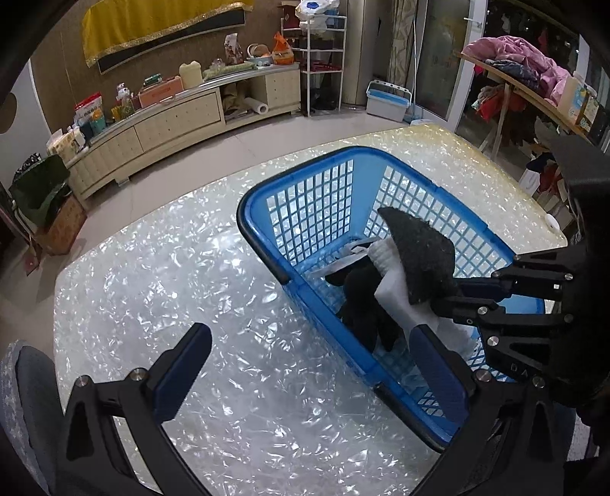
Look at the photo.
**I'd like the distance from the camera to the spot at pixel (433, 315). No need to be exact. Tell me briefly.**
I'd estimate 15 cm.

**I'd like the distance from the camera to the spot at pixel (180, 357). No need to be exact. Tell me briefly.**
I'd estimate 8 cm.

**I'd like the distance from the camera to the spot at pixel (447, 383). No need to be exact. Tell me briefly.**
I'd estimate 7 cm.

